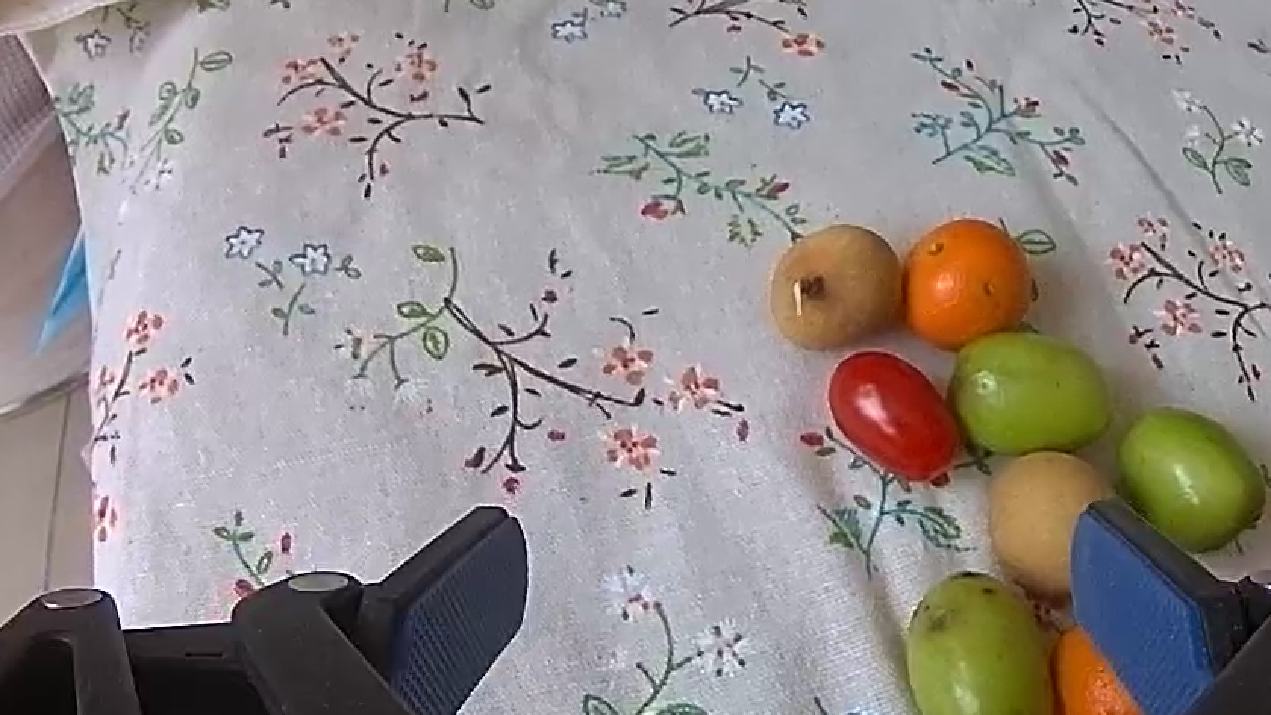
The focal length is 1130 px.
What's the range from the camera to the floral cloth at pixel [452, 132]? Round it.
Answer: 11in
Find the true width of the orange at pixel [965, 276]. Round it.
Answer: 1in
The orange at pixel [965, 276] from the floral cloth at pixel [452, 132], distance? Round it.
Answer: 5in
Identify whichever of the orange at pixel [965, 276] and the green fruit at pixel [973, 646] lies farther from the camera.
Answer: the orange
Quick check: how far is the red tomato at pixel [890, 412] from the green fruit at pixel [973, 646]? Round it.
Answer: 2in
